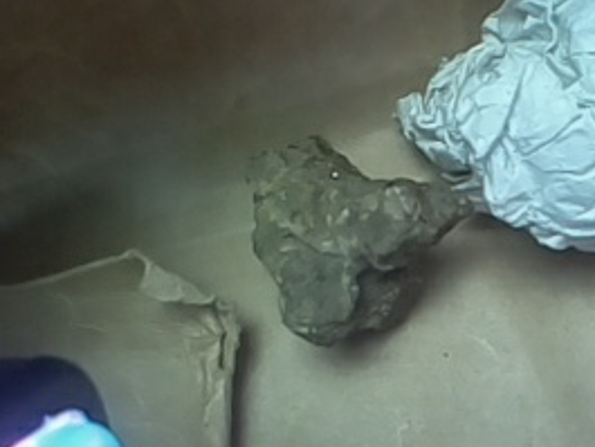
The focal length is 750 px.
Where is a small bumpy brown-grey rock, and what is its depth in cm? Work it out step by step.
Position in the image: (340, 239)
Endpoints: (305, 337), (365, 175)
Apparent size = sqrt((365 - 305)**2 + (337 - 175)**2) = 173 px
Real size ~ 2.7 cm
Depth = focal length * real size / apparent size = 750 * 2.7 / 173 = 11.7 cm
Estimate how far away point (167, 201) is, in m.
0.14
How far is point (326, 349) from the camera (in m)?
0.13
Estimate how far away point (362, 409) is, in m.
0.13
